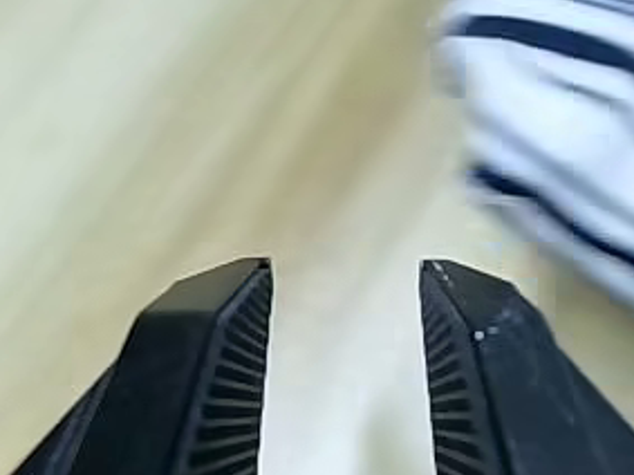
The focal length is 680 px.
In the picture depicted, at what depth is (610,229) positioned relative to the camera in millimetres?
111

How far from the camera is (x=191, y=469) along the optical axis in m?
0.061

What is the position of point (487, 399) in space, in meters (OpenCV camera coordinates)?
(0.016, 0.015, 0.062)

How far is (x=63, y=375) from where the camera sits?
0.135 metres

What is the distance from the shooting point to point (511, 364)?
0.065m

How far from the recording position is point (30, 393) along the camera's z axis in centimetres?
13.5

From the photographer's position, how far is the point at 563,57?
0.126 metres

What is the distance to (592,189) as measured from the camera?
4.46 inches

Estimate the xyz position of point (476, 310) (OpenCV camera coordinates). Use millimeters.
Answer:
(17, 8, 73)

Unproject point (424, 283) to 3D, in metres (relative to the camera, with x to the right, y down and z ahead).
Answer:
(0.015, 0.007, 0.096)

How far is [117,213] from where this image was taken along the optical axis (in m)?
0.152

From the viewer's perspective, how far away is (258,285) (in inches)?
3.59
